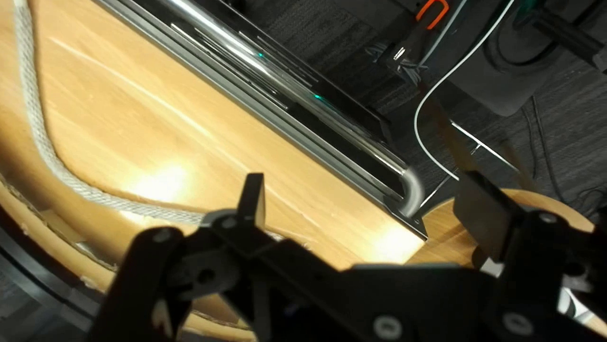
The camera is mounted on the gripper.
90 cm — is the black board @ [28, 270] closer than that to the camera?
yes
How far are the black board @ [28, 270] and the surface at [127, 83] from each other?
30.6 cm
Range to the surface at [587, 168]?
129.1 cm
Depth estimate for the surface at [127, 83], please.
46.7 cm
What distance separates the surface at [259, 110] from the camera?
44.5 cm
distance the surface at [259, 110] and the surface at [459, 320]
39.5 cm
